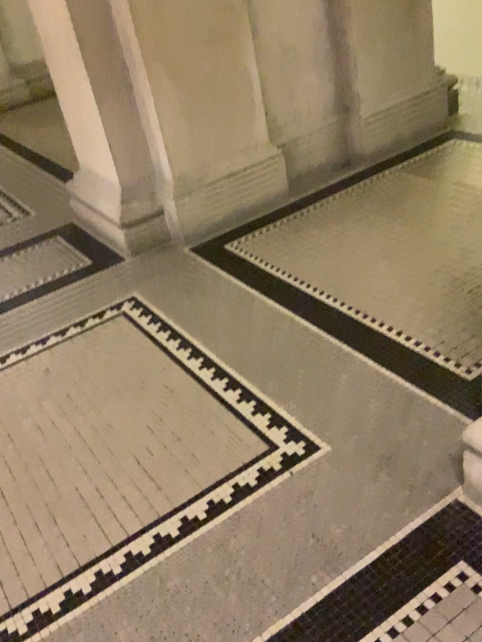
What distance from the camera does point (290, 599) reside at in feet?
4.81

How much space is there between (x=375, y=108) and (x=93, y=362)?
6.59ft

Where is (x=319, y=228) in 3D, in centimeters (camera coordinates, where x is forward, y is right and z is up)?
(302, 35, 41)

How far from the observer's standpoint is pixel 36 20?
2954mm

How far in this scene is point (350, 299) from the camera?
2468 mm

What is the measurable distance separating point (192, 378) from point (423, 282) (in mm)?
914

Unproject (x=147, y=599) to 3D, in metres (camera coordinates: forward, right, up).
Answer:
(1.54, -0.21, -0.63)

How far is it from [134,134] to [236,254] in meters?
0.69

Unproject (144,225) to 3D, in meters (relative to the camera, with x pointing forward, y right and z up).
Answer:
(3.13, -0.45, 0.44)

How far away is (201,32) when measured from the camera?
2780 millimetres

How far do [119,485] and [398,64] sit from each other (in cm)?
260

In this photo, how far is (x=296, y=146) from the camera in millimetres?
3346

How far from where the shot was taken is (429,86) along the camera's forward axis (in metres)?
3.57

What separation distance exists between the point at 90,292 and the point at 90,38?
105 centimetres

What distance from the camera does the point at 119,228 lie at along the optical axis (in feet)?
10.4

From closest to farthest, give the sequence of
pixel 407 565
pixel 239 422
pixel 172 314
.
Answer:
pixel 407 565
pixel 239 422
pixel 172 314

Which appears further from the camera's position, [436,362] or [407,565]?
[436,362]

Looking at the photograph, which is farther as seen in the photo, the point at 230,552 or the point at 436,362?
the point at 436,362

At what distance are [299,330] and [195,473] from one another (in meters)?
0.71

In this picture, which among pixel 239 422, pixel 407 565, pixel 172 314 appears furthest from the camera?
pixel 172 314

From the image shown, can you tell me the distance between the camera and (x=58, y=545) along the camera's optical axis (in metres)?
1.72

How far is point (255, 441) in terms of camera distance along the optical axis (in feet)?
6.30

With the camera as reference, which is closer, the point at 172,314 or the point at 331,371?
the point at 331,371
